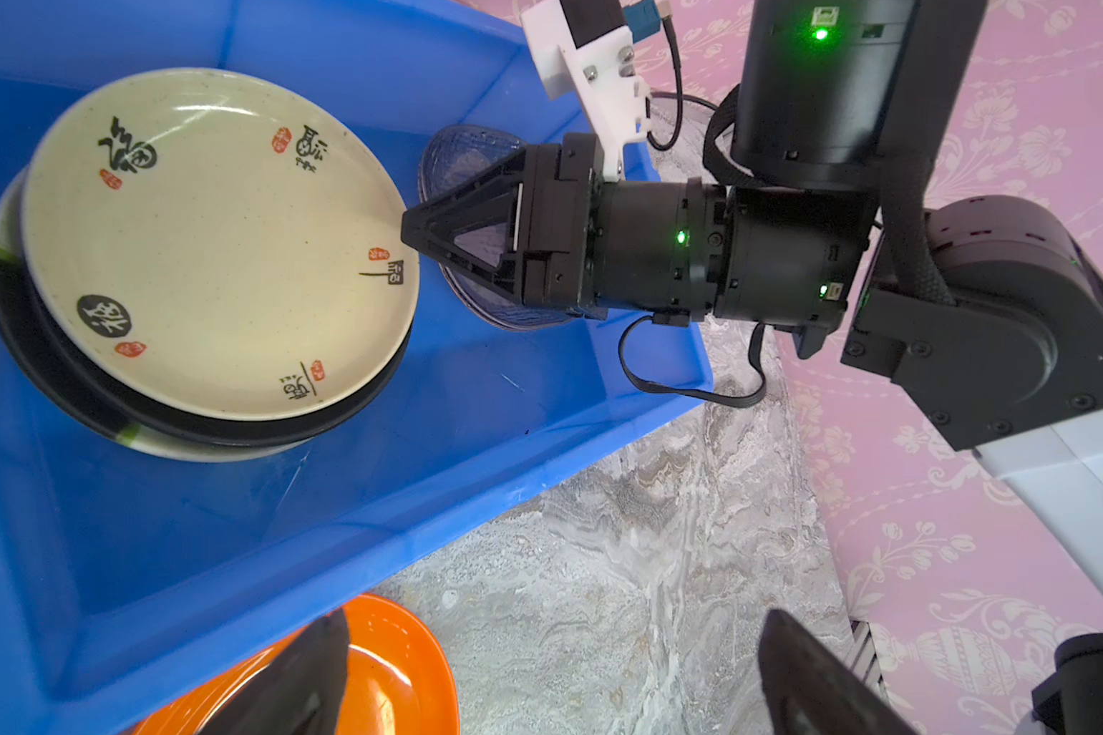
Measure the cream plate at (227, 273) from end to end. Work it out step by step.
Physical span ≈ 14.8 cm
Edge pixels: (155, 398), (285, 90)
Span in the image = √((285 − 155)² + (398 − 90)²) = 334 px
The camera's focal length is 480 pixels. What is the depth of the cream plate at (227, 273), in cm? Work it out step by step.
Depth = focal length × physical span ÷ span in the image = 480 × 14.8 ÷ 334 = 21.3 cm
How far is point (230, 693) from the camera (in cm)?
20.3
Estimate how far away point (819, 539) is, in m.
0.66
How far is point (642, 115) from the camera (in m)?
0.24
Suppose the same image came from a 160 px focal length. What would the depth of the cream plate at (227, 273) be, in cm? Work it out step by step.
Depth = focal length × physical span ÷ span in the image = 160 × 14.8 ÷ 334 = 7.1 cm
